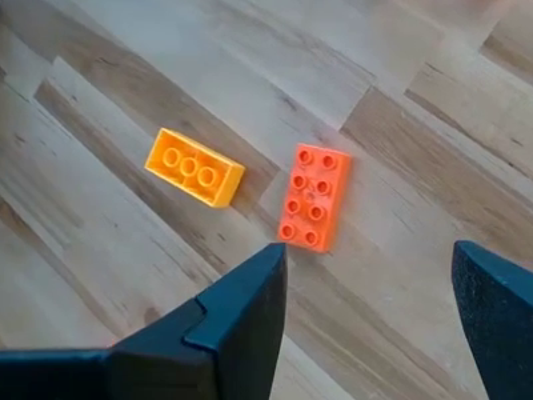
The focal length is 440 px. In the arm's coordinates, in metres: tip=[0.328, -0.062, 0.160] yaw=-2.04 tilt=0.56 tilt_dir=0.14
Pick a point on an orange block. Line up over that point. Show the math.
Orange block: at (184, 162)
Where the gripper would land: (441, 238)
Error right in the picture ≈ -0.168 m
Error up in the picture ≈ 0.052 m
Picture right, in the arm's axes = (cos(yaw), sin(yaw)) = (cos(-2.04), sin(-2.04)) = (-0.452, -0.892)
Picture up, in the arm's axes = (-sin(yaw), cos(yaw)) = (0.892, -0.452)
Move = error right × picture right + error up × picture up = -0.168 × (-0.452, -0.892) + 0.052 × (0.892, -0.452) = (0.122, 0.126) m
New position = tip + move = (0.328, -0.062) + (0.122, 0.126) = (0.450, 0.064) m
Length of the move = √(0.122² + 0.126²) = 0.175 m
Lined up before the move (within 0.02 m)? 0.175 ≥ 0.02, so no
